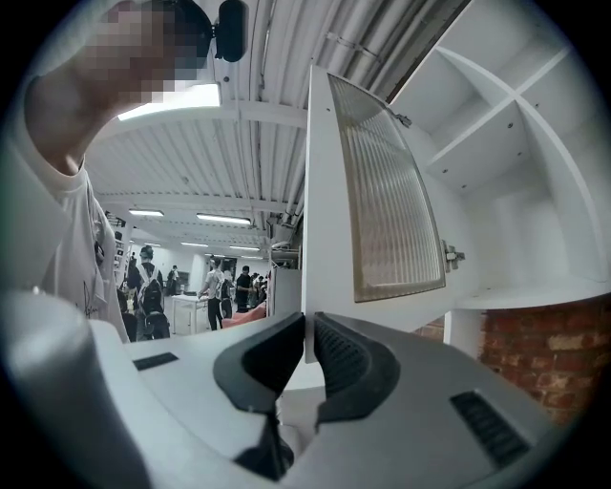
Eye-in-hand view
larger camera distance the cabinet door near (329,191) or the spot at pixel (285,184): spot at pixel (285,184)
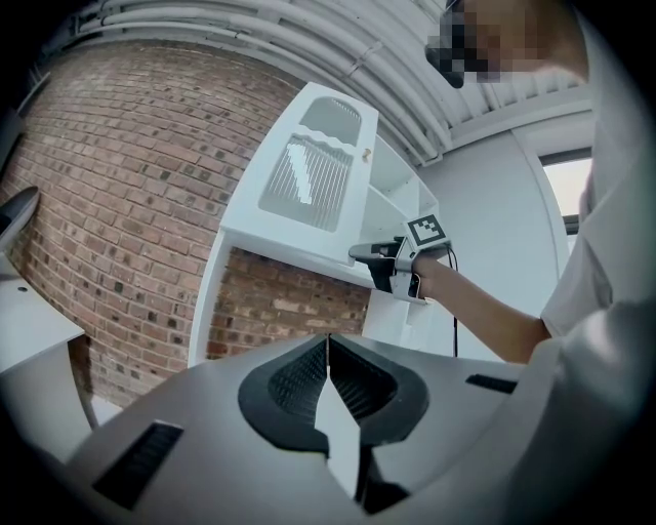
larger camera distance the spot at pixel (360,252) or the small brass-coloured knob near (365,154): small brass-coloured knob near (365,154)
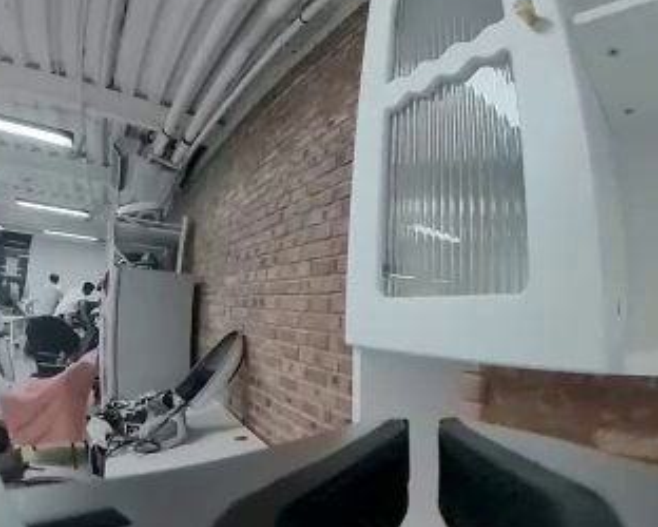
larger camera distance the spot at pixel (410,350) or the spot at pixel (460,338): spot at pixel (410,350)
